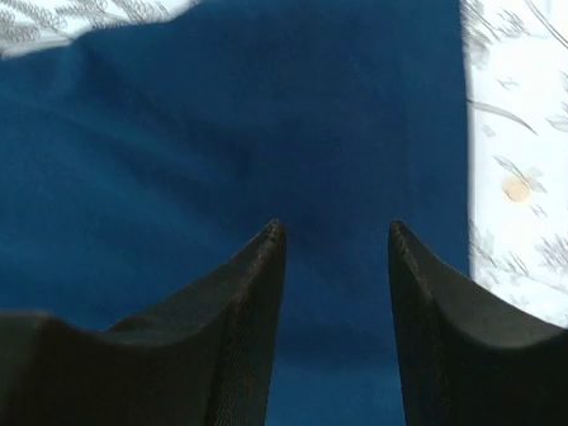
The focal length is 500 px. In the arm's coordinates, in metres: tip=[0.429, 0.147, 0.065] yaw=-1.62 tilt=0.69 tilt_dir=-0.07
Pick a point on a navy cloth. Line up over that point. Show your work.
Navy cloth: at (109, 162)
Going straight down, the gripper lands at: (335, 195)
Offset right in the picture ≈ -0.085 m
Offset up in the picture ≈ 0.014 m
Picture right, in the arm's axes = (cos(yaw), sin(yaw)) = (cos(-1.62), sin(-1.62)) = (-0.049, -0.999)
Picture up, in the arm's axes = (-sin(yaw), cos(yaw)) = (0.999, -0.049)
Move = offset right × picture right + offset up × picture up = -0.085 × (-0.049, -0.999) + 0.014 × (0.999, -0.049) = (0.018, 0.084) m
New position = tip + move = (0.429, 0.147) + (0.018, 0.084) = (0.447, 0.231) m
Length of the move = √(0.018² + 0.084²) = 0.086 m
Lined up to begin with (within 0.02 m)? 0.086 ≥ 0.02, so no
